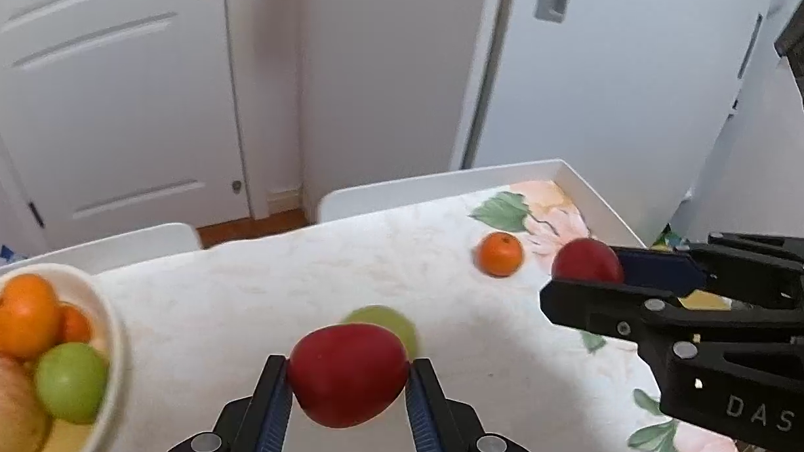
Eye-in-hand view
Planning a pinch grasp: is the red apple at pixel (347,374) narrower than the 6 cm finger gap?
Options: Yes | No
Yes
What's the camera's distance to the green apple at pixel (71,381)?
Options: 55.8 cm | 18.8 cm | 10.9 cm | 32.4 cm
18.8 cm
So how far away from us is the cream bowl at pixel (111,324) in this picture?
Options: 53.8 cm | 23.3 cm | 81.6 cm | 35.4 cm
23.3 cm
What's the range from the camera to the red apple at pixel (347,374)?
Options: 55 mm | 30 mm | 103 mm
103 mm
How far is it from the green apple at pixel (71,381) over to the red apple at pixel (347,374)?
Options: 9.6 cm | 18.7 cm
18.7 cm
